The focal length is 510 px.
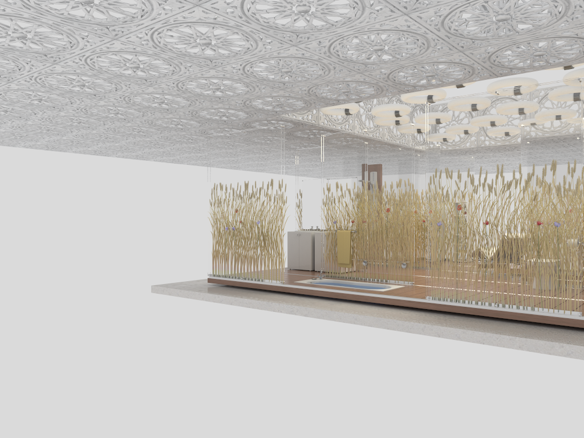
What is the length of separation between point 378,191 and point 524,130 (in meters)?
2.97

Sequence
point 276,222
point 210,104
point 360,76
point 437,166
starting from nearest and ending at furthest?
point 360,76 < point 437,166 < point 210,104 < point 276,222

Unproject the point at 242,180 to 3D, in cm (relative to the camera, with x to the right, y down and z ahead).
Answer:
(-87, -67, 880)

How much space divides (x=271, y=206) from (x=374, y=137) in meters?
2.10

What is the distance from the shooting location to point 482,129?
6.17 metres

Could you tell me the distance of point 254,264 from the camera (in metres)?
8.61

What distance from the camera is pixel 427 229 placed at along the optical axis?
662 cm

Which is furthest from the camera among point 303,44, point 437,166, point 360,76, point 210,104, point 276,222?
point 276,222

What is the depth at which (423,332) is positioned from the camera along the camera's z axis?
19.5ft

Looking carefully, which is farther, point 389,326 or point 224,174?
point 224,174

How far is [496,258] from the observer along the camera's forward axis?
6.06 meters

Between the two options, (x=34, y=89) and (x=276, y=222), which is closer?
(x=34, y=89)

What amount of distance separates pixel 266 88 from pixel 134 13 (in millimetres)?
2612

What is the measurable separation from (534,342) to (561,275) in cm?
94

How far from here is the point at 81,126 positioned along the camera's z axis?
31.1ft

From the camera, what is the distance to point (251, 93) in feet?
22.9

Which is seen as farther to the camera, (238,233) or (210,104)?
(238,233)

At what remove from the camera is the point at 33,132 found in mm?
10038

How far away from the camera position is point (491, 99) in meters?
6.10

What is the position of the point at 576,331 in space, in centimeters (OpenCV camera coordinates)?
(312, 123, 556)

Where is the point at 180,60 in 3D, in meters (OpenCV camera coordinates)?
(-1.21, -1.72, 5.51)

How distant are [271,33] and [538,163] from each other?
3369mm

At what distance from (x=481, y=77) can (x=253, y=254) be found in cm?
450
